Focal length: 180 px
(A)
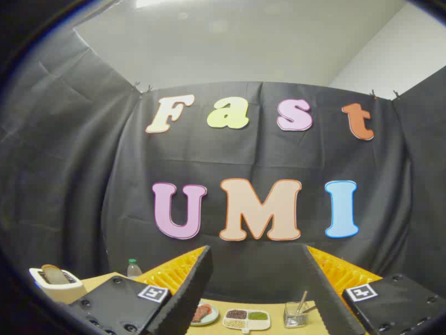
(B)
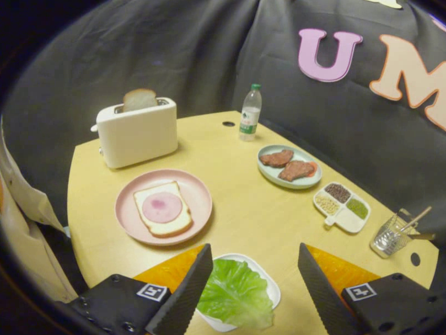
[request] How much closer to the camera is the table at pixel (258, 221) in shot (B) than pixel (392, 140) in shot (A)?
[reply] 10.0 in
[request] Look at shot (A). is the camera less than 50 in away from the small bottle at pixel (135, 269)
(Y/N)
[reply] Y
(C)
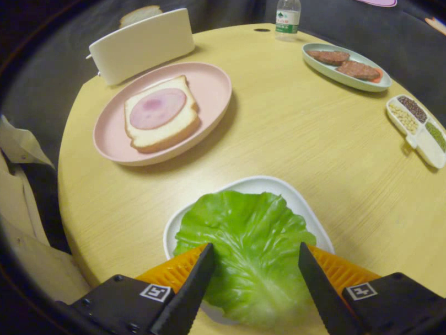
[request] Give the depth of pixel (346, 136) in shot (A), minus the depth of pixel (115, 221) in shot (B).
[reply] 15.1 in
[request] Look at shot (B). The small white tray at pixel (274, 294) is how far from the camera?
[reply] 8.3 in
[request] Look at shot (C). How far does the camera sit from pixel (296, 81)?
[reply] 10.1 in
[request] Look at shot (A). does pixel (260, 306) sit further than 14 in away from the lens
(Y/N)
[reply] Y
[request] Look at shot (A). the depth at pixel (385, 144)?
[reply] 24.6 in
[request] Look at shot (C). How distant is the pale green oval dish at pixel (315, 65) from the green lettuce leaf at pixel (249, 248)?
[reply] 13.1 in
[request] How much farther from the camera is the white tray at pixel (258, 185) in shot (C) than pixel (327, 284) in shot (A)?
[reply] 4.1 in
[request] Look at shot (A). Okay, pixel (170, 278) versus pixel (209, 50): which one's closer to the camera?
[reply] Pixel (170, 278)
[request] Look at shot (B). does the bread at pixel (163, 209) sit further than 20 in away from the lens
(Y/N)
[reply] N
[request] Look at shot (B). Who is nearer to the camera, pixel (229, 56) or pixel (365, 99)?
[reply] Pixel (365, 99)
